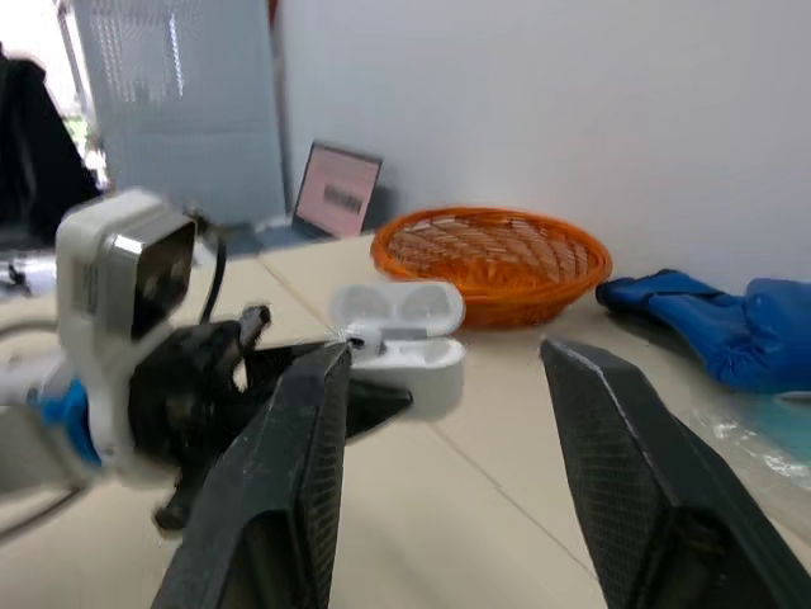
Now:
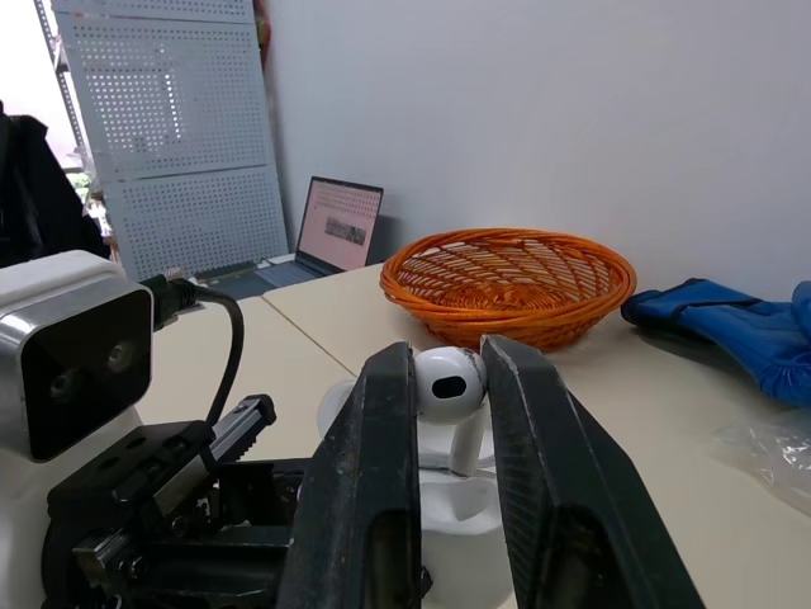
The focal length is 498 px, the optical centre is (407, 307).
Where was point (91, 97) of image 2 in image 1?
[95, 43]
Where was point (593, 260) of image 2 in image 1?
[574, 245]
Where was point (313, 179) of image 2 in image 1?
[314, 145]
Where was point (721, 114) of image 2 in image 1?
[705, 115]
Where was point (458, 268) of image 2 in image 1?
[447, 244]
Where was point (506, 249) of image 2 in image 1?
[494, 228]
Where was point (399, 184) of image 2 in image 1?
[397, 156]
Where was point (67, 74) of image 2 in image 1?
[70, 18]
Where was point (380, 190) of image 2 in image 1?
[379, 161]
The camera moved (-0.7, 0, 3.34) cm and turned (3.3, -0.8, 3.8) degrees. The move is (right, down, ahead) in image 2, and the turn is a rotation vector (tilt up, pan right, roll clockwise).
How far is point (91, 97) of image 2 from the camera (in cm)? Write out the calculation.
Same point in image 1: (95, 43)
Lens distortion: small
With the camera's turn undone = (95, 43) rotated by (-3.3, 0.8, -3.8) degrees = (98, 101)
Shift in x = 98 - 91 = 7 px, too small to triangulate
Estimated depth ≈ 123.0 cm
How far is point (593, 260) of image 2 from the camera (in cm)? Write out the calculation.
Same point in image 1: (574, 245)
Lens distortion: small
With the camera's turn undone = (574, 245) rotated by (-3.3, 0.8, -3.8) degrees = (577, 263)
Shift in x = 577 - 593 = -16 px
Pixels from centre = 577 - 407 = 170 px
Depth = (focal length * move right - pixels from centre * move ahead) / shift = (498 * (-0.7) - 170 * 3.34) / (-16) = (-348.6 - 567.8) / (-16) = -916.4 / (-16) = 57.3 cm
